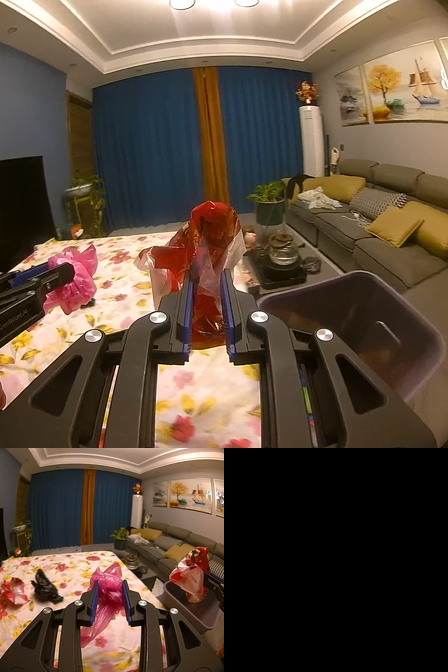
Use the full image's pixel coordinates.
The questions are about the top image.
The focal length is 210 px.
Say how far the pink bag seen at <77, 275> is from the bin seen at <356, 320>.
A: 12 centimetres
B: 6 centimetres
C: 23 centimetres
D: 43 centimetres
D: 43 centimetres
Say how far point <252, 188> is from point <44, 198>.
A: 163 centimetres
B: 275 centimetres
B: 275 centimetres
Say how far point <247, 179> is from point <344, 129>.
A: 87 centimetres
B: 170 centimetres
C: 331 centimetres
B: 170 centimetres
